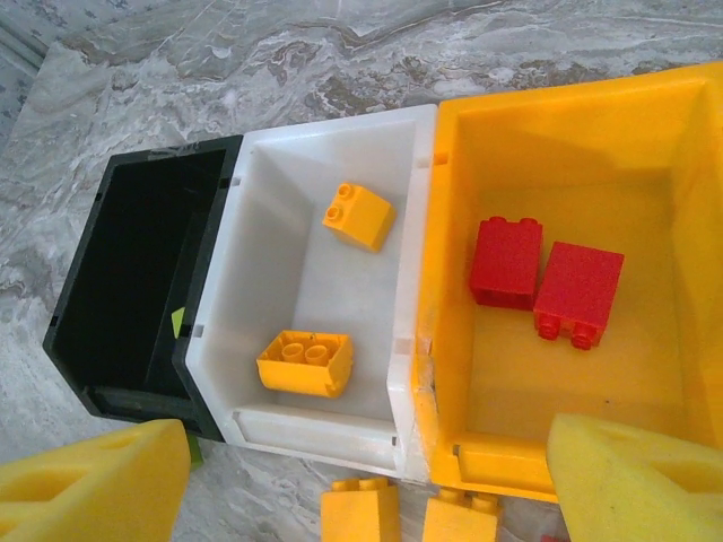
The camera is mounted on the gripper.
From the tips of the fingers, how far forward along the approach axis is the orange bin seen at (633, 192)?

Estimated 0.166 metres.

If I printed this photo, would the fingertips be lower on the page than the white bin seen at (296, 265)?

Yep.

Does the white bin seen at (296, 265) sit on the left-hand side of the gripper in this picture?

Yep

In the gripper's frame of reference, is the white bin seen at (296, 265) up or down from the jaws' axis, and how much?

You'd move 0.055 metres down.

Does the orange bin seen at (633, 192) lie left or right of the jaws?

It's right for the orange bin seen at (633, 192).

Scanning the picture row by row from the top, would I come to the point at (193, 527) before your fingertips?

Nope.

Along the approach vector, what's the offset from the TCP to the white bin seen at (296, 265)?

Around 0.208 metres forward.

